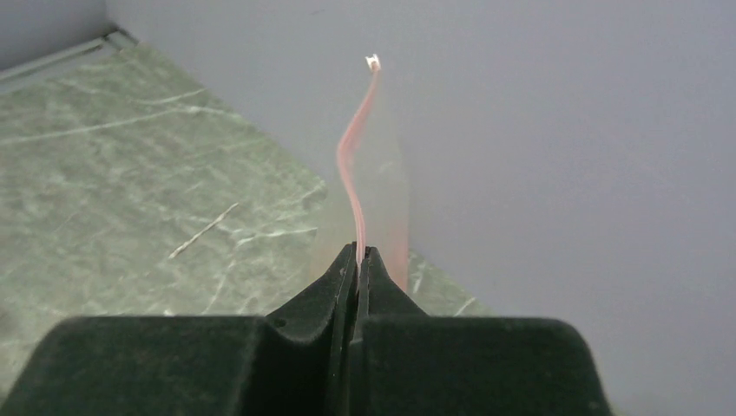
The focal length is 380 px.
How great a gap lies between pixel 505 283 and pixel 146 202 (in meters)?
0.473

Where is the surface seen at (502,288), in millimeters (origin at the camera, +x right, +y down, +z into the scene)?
(181, 117, 534)

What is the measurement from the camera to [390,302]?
8.9 centimetres

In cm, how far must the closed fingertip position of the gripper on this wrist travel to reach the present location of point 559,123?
29.3

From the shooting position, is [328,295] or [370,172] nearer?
[328,295]

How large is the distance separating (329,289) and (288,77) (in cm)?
43.8

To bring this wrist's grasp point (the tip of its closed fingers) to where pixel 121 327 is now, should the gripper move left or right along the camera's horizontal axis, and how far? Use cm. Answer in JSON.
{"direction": "left", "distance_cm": 1.7}

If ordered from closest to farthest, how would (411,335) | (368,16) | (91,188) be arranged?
(411,335), (368,16), (91,188)

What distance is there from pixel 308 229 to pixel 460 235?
206 millimetres

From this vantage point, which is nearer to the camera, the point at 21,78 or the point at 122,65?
the point at 21,78

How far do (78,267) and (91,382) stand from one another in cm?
45.0

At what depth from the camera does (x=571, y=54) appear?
1.039 ft

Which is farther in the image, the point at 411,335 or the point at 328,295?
the point at 328,295

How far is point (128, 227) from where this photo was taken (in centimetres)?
41.8

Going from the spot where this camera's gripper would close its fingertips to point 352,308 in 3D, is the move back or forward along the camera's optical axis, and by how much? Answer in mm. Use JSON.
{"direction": "back", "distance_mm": 61}

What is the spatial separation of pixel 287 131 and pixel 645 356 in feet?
1.873

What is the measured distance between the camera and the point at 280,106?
517 millimetres

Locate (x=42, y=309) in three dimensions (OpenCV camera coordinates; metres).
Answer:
(-0.312, 0.098, 0.350)

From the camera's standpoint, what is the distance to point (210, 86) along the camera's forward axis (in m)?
0.557

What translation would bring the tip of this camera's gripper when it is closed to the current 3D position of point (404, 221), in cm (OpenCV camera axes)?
(4.8, 0.3, 39.1)

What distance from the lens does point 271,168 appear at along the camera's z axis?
0.535 metres

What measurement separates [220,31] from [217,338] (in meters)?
0.547

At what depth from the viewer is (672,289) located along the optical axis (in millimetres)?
409

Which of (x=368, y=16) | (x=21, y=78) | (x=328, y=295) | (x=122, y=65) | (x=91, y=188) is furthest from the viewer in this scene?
(x=122, y=65)

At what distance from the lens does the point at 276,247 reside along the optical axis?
0.478 meters

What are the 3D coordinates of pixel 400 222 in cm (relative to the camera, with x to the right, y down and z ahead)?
(3.7, 2.3, 54.2)

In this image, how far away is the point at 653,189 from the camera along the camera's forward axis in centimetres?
35.3
